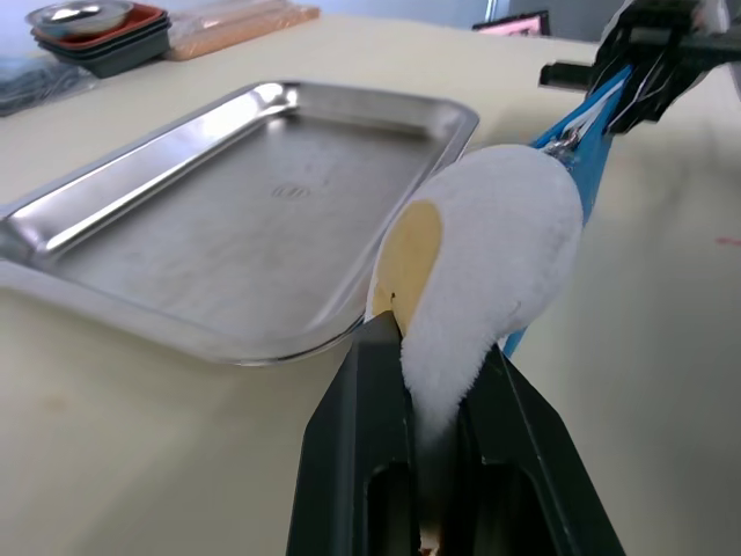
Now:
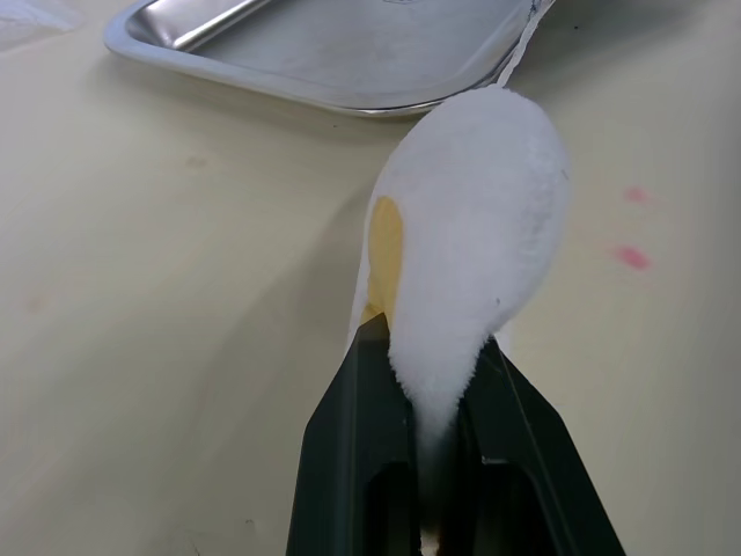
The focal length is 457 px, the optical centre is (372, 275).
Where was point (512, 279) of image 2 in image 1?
moved
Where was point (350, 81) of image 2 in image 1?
[234, 295]
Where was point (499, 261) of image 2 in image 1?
moved
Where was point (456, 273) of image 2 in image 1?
moved
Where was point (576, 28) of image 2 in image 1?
hidden
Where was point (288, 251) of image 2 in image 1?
[155, 540]
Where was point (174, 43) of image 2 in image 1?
[46, 246]
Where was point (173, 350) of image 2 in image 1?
out of view
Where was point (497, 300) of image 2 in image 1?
moved
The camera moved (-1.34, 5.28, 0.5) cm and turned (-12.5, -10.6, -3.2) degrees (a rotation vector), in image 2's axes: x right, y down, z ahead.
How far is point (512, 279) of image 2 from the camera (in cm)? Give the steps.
In image 1: it moved, so can't triangulate
Estimated depth ≈ 6.7 cm
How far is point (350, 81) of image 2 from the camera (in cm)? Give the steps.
In image 1: (234, 295)
Lens distortion: small
Without the rotation = (234, 295) rotated by (12.5, 10.6, 3.2) degrees = (323, 190)
Parallax in y = 190 - 81 = 109 px
Pixels from centre = 190 - 275 = -85 px
Depth = (focal length · move down - pixels from centre · move ahead) / parallax = (457 · 5.28 - (-85) · 0.5) / 109 = (2412.96 - (-42.5)) / 109 = 2455.46 / 109 = 22.5 cm
